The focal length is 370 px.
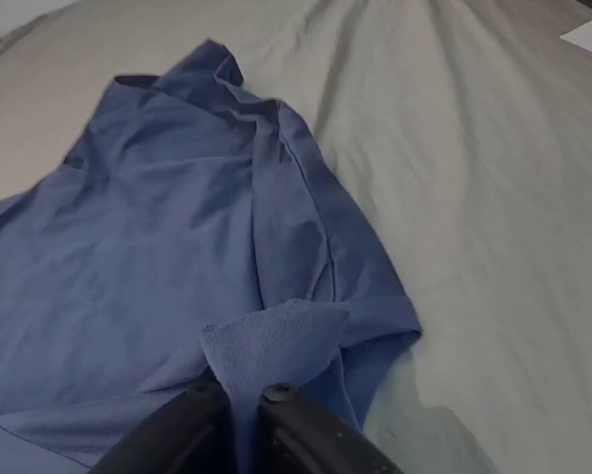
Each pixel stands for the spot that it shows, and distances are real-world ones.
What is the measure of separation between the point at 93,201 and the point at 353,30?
33.1 centimetres

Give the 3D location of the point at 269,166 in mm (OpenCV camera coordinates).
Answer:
(-17, -46, 240)

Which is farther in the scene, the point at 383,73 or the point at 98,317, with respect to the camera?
the point at 383,73

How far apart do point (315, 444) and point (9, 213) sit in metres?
0.324

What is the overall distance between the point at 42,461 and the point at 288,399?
6.77 inches

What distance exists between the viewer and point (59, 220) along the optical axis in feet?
0.826

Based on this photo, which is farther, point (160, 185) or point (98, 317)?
point (160, 185)

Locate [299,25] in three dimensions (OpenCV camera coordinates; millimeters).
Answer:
(10, -259, 409)

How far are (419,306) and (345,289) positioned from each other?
41 mm

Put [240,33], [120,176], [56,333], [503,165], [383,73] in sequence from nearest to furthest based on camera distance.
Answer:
[56,333], [503,165], [120,176], [383,73], [240,33]

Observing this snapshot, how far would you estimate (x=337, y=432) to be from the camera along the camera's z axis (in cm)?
7.3

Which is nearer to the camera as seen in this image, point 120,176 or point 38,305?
point 38,305

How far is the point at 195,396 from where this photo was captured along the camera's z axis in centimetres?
8.4

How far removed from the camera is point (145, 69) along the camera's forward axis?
40.4 cm

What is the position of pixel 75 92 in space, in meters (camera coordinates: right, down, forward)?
(-0.288, -0.187, 0.405)

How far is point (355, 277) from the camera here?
0.188 m

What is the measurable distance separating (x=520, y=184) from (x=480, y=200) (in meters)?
0.035

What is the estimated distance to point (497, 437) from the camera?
142 millimetres

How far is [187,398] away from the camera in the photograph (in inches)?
3.27

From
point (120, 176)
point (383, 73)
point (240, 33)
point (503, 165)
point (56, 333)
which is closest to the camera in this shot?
point (56, 333)

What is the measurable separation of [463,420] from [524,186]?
0.511 feet

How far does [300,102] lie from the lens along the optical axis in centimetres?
30.5

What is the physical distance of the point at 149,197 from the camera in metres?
0.249
